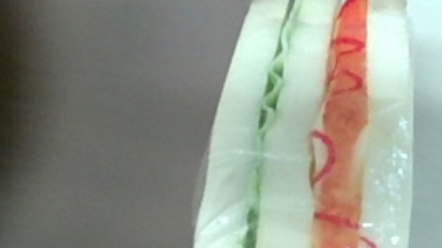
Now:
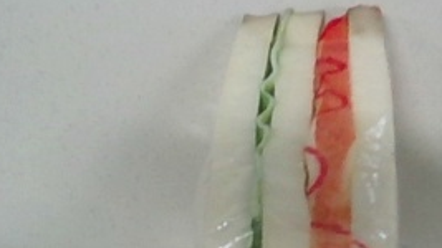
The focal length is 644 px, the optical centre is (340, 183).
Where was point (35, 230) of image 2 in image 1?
out of view
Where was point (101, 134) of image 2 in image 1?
out of view
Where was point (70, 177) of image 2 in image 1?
out of view
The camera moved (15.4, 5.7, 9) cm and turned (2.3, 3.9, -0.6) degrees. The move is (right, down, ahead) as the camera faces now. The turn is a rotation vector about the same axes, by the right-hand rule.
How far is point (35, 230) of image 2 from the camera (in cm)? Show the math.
Match in image 1: out of view, so can't triangulate
Depth by eye ≈ 22.7 cm
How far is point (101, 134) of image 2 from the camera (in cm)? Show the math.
Match in image 1: out of view, so can't triangulate
Depth by eye ≈ 21.9 cm
